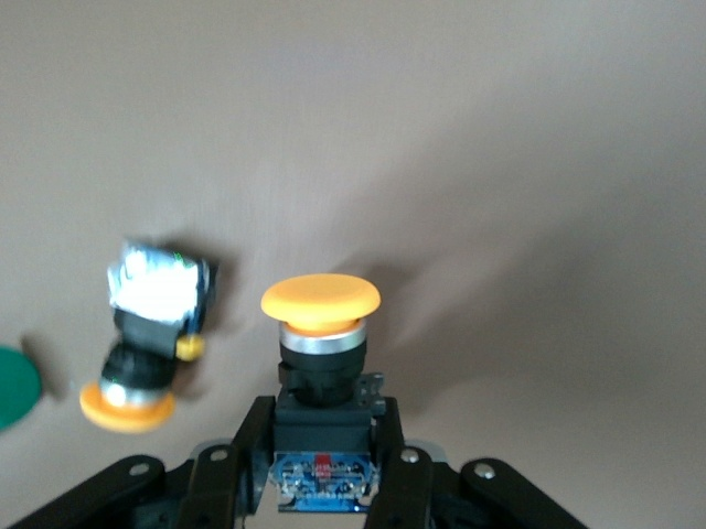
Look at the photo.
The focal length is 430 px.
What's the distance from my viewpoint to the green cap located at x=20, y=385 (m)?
0.201 metres.
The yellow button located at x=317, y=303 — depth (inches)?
5.2 inches.
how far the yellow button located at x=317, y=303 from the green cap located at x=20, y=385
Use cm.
16.9 centimetres.
